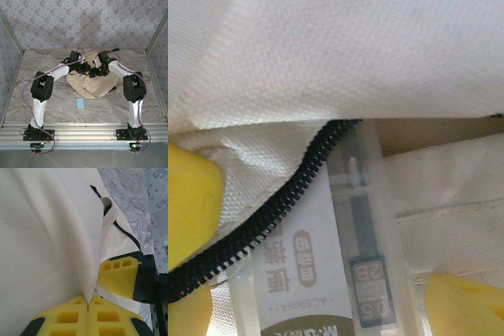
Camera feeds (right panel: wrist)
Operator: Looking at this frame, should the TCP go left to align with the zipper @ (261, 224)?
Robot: Yes.
